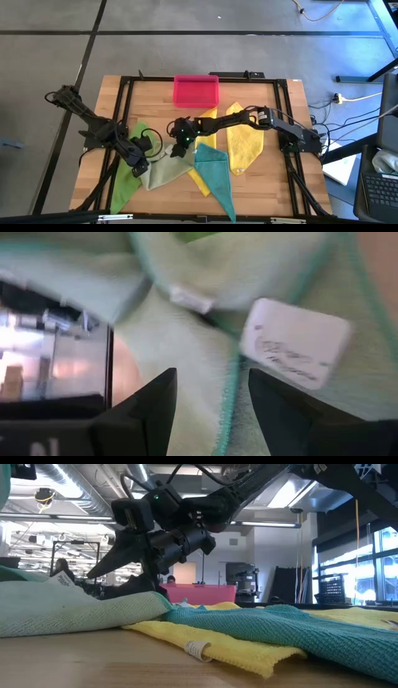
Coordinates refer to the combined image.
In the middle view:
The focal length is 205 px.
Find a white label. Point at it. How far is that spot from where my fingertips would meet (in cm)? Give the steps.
Where the fingertips would meet: at (217, 376), depth ≈ 10.9 cm
White label: at (292, 344), depth ≈ 11.4 cm
Ahead = object depth - fingertip depth = 11.4 - 10.9 = 0.5 cm
Right of the fingertips ≈ 4.2 cm
Down from the fingertips ≈ -1.7 cm
Distance = √(ahead² + right² + down²) = √(0.5² + 4.2² + (-1.7)²) = 4.6 cm
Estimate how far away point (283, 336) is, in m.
0.116
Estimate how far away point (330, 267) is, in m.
0.114
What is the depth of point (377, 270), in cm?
9.8
